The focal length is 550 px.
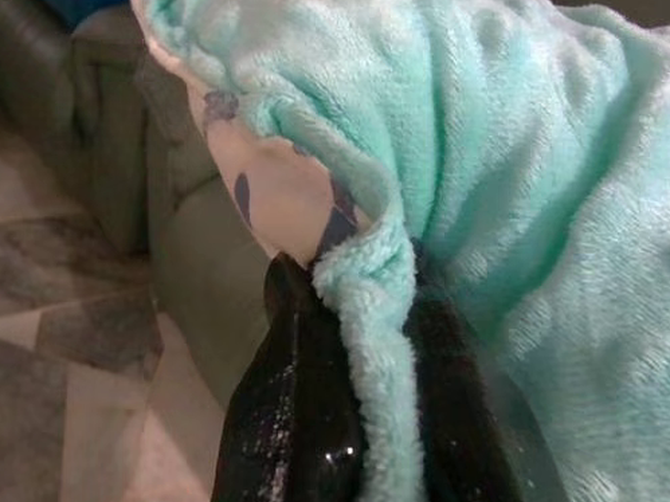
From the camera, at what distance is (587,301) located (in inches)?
3.39

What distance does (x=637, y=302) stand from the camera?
0.08 m

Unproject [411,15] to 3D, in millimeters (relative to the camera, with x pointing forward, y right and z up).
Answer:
(104, 15, 46)

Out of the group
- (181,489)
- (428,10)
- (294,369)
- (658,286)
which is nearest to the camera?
(294,369)

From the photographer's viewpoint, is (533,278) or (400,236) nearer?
(400,236)

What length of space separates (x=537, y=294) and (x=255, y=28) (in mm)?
71

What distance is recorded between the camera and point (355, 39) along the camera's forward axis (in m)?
0.10

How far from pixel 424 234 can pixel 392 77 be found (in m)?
0.03

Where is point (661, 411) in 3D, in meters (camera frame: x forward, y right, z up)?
(0.075, 0.044, -0.022)

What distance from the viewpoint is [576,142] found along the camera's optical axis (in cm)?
10.2

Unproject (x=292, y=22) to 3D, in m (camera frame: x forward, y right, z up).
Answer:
(0.098, -0.008, 0.042)

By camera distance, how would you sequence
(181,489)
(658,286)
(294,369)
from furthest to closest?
(181,489)
(658,286)
(294,369)

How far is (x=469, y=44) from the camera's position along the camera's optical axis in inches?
4.08

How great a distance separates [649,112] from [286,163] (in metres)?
0.07

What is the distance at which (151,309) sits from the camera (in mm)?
1224

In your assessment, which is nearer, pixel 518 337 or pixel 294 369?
pixel 294 369

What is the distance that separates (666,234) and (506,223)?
0.03 metres

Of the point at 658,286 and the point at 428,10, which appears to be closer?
the point at 658,286

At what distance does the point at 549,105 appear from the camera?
0.10 metres

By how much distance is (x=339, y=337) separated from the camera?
0.07 meters

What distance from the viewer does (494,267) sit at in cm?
9.6

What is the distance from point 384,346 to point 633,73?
3.62 inches
